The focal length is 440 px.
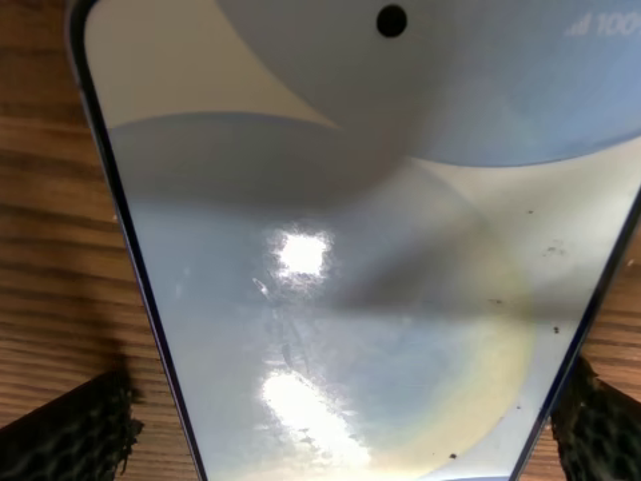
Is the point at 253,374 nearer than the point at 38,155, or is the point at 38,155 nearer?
the point at 38,155

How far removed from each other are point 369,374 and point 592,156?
2.26 inches

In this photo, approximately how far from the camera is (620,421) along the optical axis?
0.073 meters

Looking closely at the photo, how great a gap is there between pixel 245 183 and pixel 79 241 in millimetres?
32

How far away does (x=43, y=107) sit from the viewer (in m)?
0.063

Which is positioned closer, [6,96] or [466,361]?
[6,96]

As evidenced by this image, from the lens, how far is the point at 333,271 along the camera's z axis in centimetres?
7.7

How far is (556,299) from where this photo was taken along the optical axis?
78mm

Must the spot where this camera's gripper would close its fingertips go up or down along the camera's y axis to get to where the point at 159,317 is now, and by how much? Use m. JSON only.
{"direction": "up", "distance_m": 0.019}

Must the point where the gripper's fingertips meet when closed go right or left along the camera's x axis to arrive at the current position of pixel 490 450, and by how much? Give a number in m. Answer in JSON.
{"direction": "right", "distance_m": 0.041}

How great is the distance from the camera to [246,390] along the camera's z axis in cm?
9.4

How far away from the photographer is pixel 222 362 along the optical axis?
89 mm

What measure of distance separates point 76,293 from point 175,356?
0.022m

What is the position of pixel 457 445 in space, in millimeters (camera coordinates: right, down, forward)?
(33, 50, 104)

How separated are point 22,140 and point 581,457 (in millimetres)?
114

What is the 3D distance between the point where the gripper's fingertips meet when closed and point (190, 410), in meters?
0.030

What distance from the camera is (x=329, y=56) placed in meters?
0.057

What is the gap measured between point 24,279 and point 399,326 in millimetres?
71

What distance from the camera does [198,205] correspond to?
7.0 centimetres

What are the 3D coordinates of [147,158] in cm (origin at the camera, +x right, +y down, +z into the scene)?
(-2.6, -1.2, 6.5)

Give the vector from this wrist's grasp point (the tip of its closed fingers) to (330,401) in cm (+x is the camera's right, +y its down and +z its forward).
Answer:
(0.2, 0.2, 0.0)

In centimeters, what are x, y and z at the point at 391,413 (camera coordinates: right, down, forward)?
(1.6, 3.9, 9.7)

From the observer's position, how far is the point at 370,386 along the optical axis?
93 mm

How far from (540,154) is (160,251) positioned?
0.063 metres

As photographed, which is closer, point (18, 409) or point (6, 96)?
point (6, 96)
